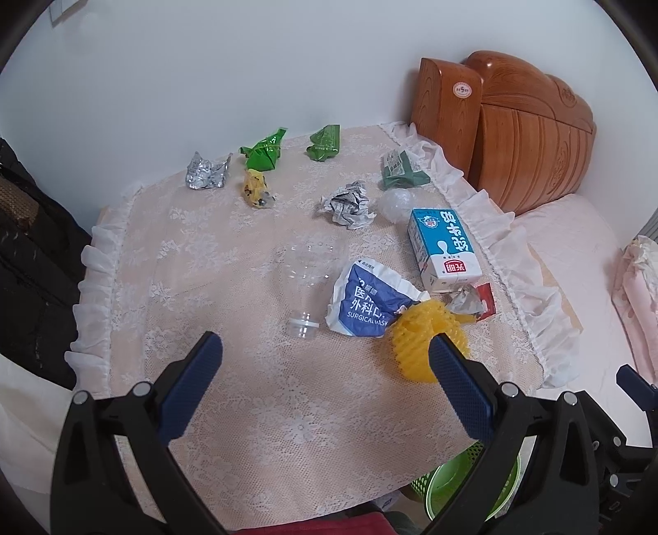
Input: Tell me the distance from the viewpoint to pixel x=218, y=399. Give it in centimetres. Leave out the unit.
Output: 22.0
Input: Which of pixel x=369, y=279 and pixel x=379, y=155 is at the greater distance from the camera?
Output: pixel x=379, y=155
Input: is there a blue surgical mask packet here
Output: Yep
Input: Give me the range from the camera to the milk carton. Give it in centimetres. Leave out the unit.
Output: 26.6
